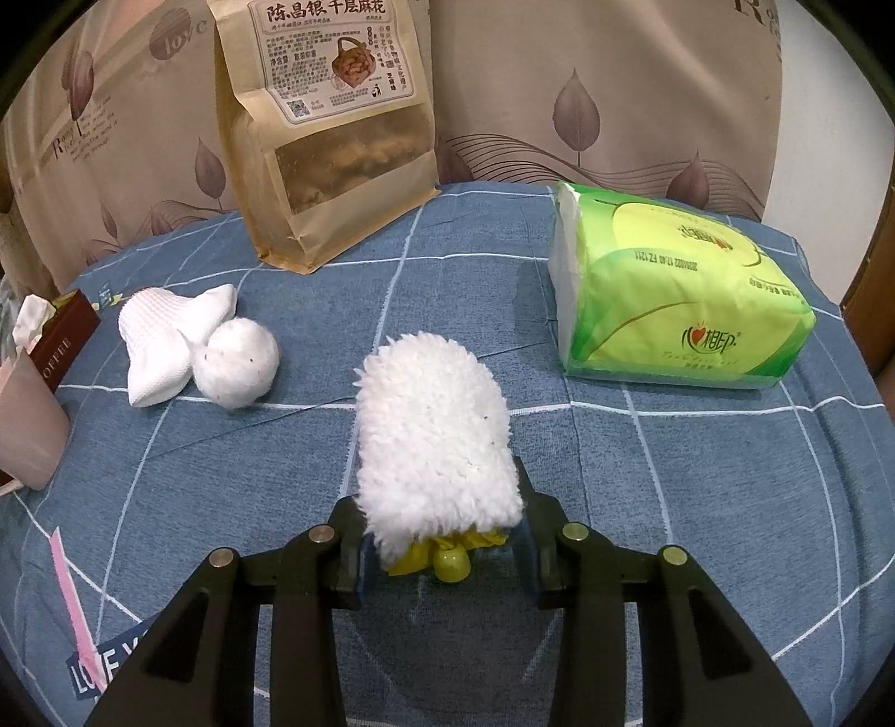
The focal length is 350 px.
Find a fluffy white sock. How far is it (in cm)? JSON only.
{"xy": [434, 431], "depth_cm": 8.9}
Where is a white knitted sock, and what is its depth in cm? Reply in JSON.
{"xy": [163, 336], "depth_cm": 15.3}
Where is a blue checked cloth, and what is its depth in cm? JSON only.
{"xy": [700, 476], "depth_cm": 11.6}
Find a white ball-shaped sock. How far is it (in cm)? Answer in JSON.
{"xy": [238, 361], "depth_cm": 13.6}
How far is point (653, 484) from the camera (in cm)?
11.7
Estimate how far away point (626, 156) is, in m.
0.28
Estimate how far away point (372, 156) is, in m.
0.22
